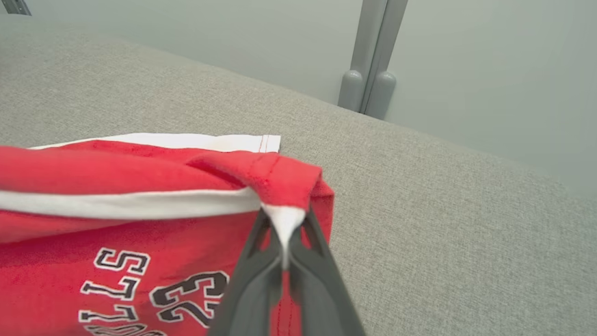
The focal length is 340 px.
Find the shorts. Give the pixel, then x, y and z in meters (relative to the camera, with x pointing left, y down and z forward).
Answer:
(7,263), at (0.125, 0.041, 0.133)

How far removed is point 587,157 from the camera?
0.589 metres

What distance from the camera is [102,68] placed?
1.249 ft

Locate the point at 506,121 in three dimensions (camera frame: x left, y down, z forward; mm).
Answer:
(-359, -80, 606)

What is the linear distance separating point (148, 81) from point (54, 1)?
714 millimetres

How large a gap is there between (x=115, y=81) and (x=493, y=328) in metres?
0.409

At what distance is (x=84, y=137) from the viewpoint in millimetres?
296

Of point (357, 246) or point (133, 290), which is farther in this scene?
point (357, 246)

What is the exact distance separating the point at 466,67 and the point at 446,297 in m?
0.460

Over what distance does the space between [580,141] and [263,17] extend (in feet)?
1.904

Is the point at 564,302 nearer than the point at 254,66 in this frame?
Yes

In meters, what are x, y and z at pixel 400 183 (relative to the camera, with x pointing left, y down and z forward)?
(-0.087, 0.014, 0.294)

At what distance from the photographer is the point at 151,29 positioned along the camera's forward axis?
2.472ft

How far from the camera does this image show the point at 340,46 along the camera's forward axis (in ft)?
2.018

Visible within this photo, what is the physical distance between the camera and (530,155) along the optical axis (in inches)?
24.69

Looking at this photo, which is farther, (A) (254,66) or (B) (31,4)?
(B) (31,4)

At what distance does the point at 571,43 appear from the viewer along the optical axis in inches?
19.39

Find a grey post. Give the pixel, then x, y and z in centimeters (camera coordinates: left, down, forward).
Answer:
(380, 24), at (-13.6, -23.6, 57.2)

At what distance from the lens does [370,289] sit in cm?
22.4
